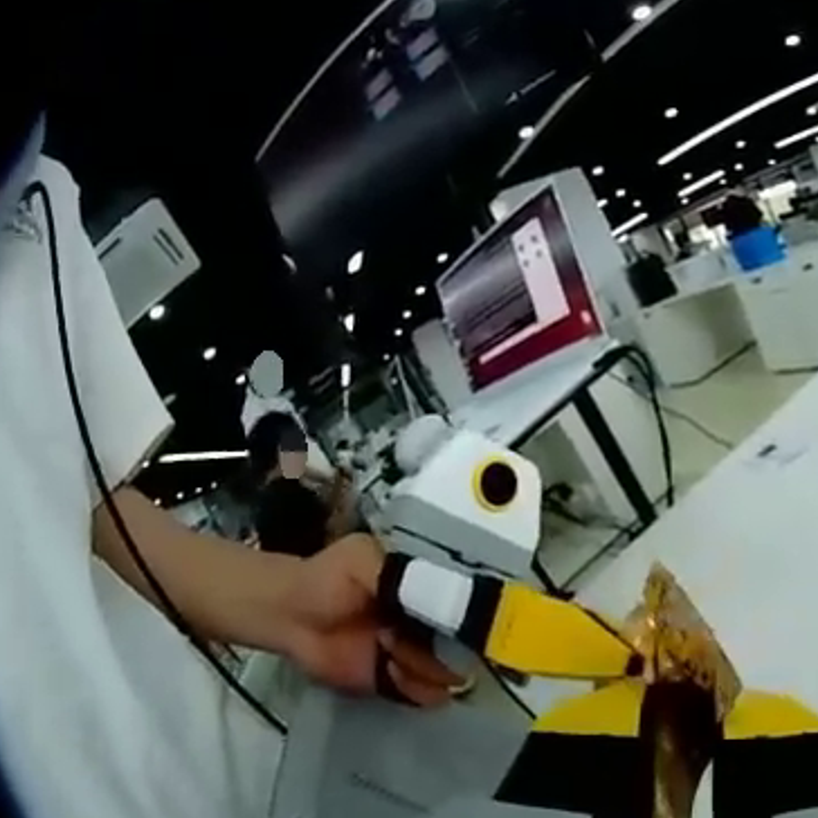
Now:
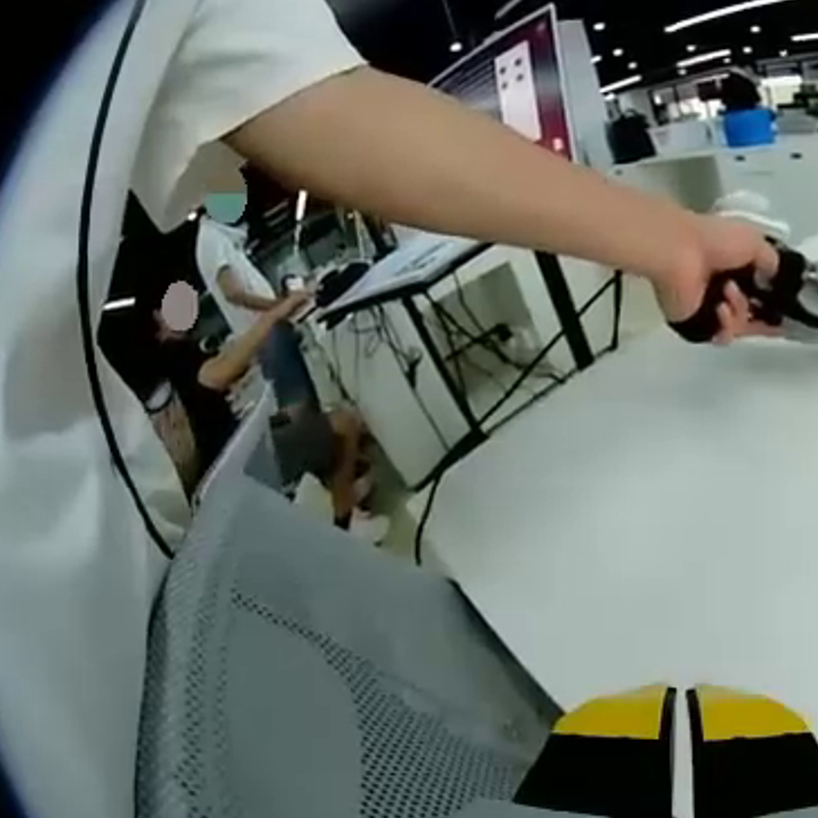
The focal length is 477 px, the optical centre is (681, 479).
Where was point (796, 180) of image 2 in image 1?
[813, 291]
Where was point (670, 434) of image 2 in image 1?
[734, 580]
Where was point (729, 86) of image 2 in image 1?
[730, 208]
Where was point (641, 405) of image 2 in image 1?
[704, 556]
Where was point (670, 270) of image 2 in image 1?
moved
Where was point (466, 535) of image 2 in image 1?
[558, 691]
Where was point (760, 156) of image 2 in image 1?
[775, 274]
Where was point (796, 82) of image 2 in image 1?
[790, 187]
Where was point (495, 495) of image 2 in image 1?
hidden
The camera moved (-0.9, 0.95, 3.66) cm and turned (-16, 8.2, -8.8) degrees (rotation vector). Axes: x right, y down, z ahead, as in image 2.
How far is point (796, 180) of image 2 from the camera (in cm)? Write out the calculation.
In image 1: (813, 291)
Lens distortion: too large to triangulate
Estimated depth ≈ 223.3 cm
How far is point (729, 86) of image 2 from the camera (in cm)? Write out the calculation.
In image 1: (730, 208)
Lens distortion: too large to triangulate
Estimated depth ≈ 288.5 cm
